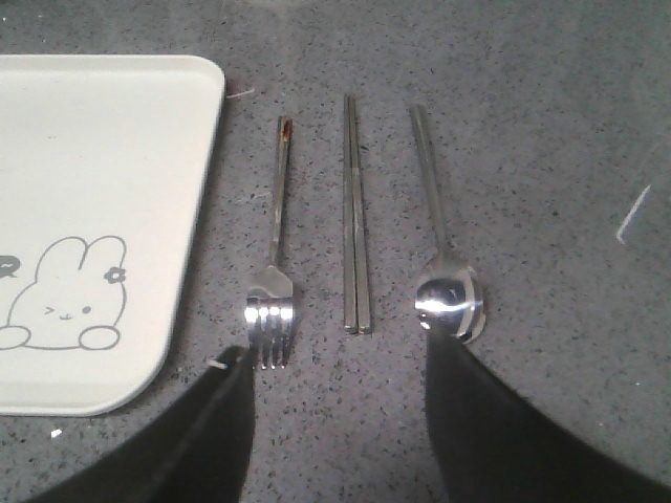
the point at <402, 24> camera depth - 0.43 m
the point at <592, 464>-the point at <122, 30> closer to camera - the point at <592, 464>
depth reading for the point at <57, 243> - 0.30 m
